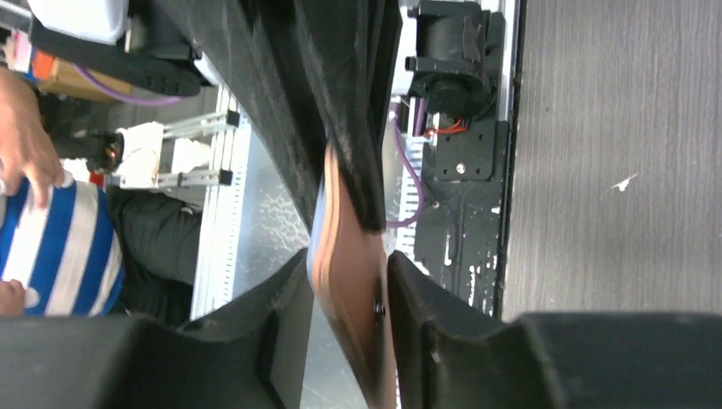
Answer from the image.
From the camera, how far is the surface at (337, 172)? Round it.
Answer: 0.09 metres.
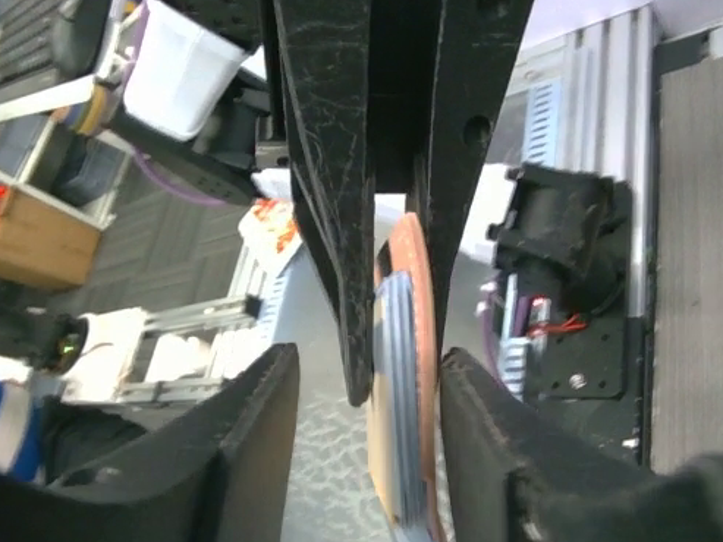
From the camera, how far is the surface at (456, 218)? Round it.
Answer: 0.17 metres.
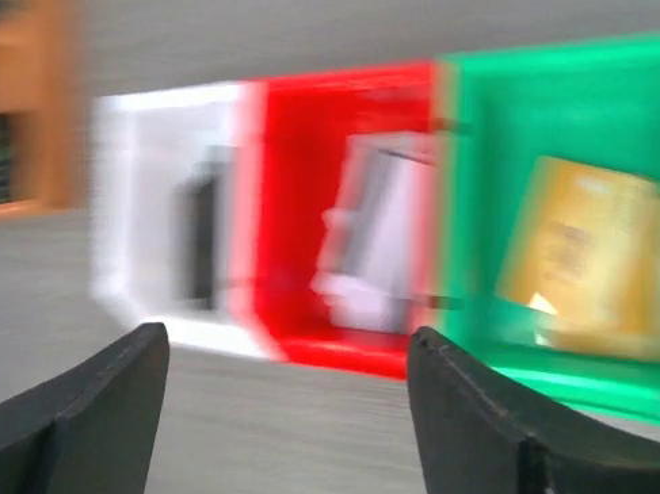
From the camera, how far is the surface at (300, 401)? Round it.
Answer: 0.42 metres.
